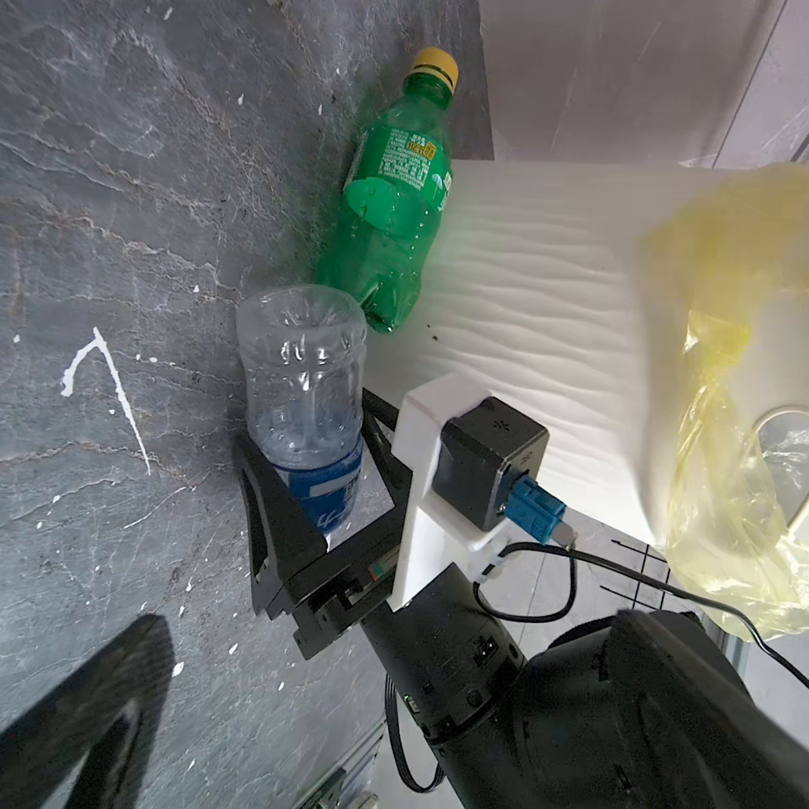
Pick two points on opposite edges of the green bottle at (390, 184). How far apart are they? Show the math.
Real size ≈ 5.8 cm
Opposite edges: (349, 171), (445, 201)
Size in pixels = √((445 − 349)² + (201 − 171)²) = 101 px
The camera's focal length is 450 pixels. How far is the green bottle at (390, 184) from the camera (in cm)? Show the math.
Depth = focal length × real size ÷ size in pixels = 450 × 5.8 ÷ 101 = 25.8 cm
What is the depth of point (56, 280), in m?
0.152
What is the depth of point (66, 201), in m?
0.148
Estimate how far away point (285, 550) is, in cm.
18.7
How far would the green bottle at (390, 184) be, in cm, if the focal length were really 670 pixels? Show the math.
Depth = focal length × real size ÷ size in pixels = 670 × 5.8 ÷ 101 = 38.5 cm
